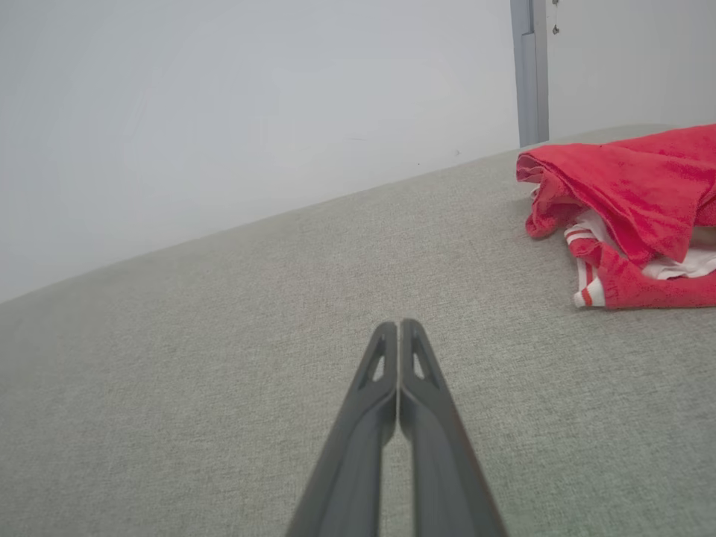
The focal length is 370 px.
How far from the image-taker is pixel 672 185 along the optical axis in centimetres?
16.9

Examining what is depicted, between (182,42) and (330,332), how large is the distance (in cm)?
46.2

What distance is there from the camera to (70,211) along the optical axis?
60.5 centimetres

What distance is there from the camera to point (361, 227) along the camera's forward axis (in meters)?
0.340

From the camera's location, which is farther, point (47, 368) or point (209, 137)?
point (209, 137)

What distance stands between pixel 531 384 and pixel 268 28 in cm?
51.9

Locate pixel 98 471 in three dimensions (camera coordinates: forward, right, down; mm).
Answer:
(222, -152, 120)

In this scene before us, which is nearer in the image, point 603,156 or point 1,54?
point 603,156

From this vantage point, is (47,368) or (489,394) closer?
(489,394)

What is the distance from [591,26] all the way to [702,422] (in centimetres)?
59.1

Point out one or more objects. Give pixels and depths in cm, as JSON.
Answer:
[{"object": "red shirt", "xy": [696, 179], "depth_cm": 16.2}]

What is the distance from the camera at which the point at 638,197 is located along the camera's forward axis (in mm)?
182

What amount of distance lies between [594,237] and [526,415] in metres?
0.121

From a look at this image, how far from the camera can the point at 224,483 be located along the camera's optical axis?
0.628ft

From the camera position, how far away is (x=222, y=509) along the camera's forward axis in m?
0.183

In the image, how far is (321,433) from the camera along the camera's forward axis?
0.192m

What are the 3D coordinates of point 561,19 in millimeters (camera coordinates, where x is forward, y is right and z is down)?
(494, 293, -360)

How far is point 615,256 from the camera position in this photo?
0.176 meters
